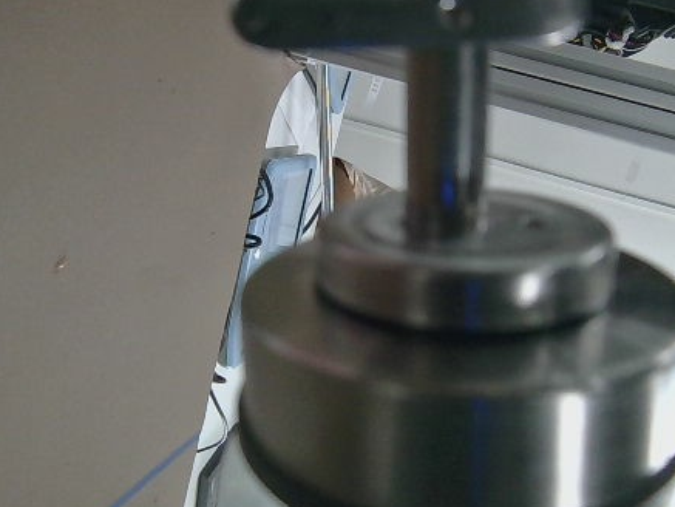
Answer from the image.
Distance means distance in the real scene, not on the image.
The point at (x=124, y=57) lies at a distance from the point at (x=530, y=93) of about 31.8 cm.
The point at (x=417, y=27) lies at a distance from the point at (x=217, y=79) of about 39.1 cm.
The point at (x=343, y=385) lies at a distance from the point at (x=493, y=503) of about 4.6 cm.
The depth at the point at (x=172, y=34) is 43.5 cm.
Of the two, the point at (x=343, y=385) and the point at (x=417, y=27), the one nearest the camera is the point at (x=417, y=27).
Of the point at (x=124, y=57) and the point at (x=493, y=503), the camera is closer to the point at (x=493, y=503).
